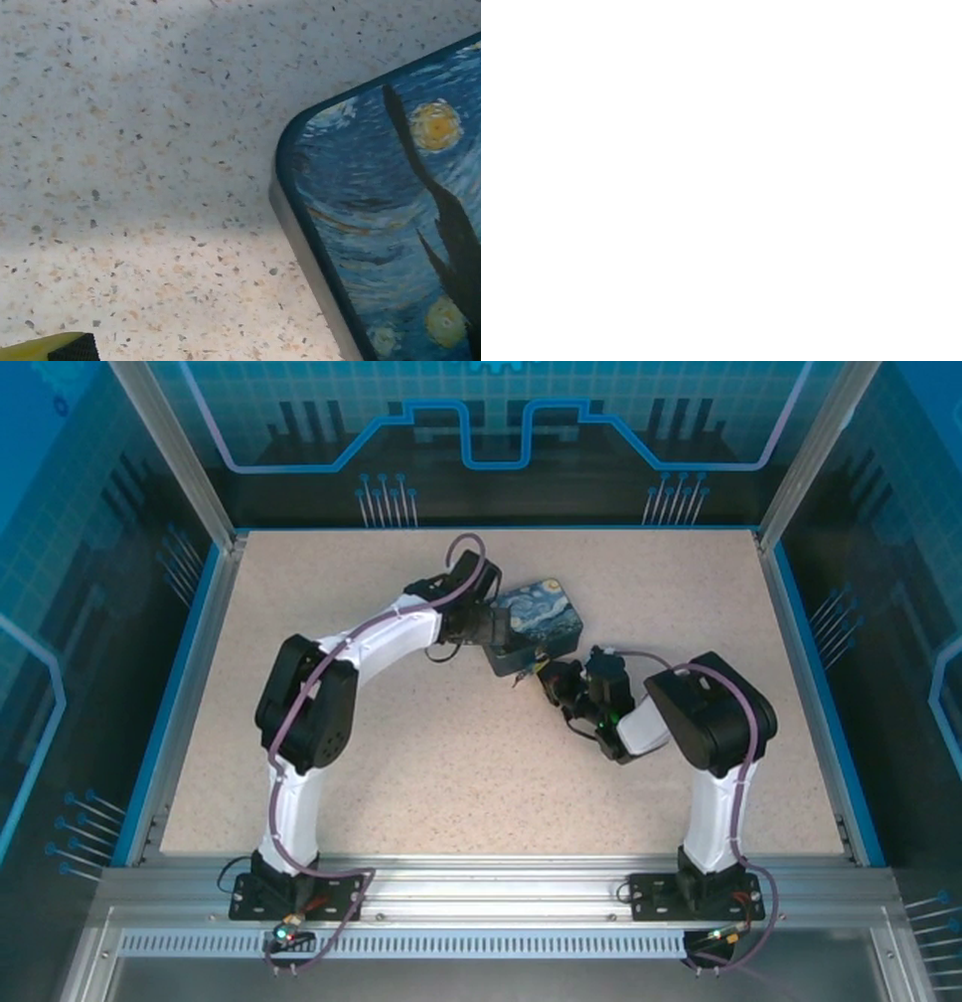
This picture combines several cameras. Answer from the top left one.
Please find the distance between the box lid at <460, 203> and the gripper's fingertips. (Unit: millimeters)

62 millimeters, roughly.

